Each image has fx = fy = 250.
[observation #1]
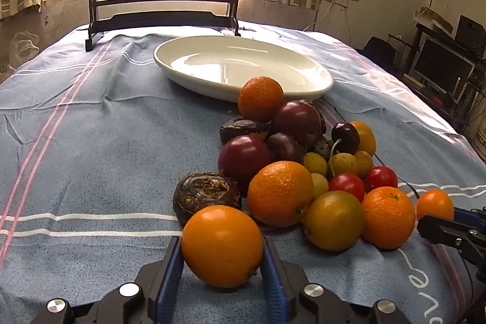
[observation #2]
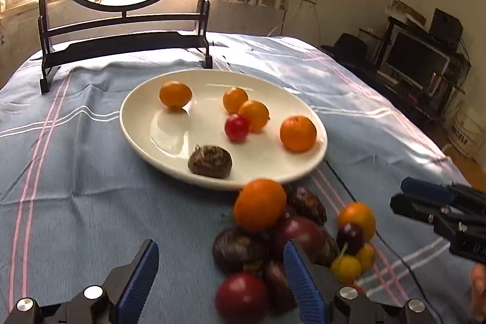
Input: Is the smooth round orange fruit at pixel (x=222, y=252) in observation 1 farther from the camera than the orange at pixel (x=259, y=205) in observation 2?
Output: no
